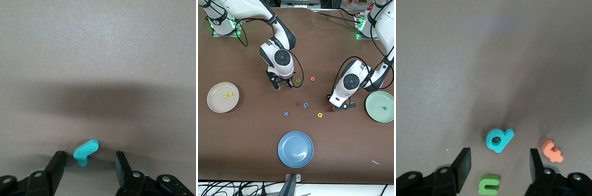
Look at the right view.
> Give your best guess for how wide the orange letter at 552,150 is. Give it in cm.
Around 1.8 centimetres.
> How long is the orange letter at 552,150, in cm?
Around 3.1 centimetres.
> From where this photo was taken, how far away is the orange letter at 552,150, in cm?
Around 19.5 centimetres.
